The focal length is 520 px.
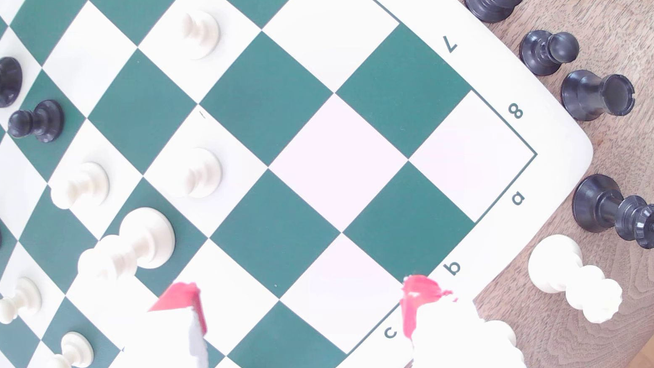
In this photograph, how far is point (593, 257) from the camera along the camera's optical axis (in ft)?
0.640

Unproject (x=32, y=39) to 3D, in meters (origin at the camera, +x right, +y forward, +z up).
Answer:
(-0.138, 0.190, 0.067)

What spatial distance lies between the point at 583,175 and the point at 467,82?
0.062 metres

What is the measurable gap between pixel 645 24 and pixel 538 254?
0.117 metres

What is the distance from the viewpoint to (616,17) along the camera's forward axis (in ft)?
0.593

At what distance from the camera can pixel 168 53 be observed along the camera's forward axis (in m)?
0.190

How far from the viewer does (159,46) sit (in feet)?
0.622

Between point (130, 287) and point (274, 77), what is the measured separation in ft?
0.348

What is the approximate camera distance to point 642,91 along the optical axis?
0.185 m

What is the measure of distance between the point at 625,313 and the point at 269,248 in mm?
164

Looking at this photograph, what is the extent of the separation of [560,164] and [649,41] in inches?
2.99

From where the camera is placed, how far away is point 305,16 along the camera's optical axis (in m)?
0.186

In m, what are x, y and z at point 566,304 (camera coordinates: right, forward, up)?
(0.103, 0.198, -0.053)

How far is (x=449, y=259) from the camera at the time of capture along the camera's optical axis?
196 millimetres

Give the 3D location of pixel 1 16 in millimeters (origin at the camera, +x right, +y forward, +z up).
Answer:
(-164, 189, 83)

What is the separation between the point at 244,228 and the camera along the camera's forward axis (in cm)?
19.7

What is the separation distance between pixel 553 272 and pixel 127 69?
187 millimetres

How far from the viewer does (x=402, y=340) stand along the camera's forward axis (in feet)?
0.658
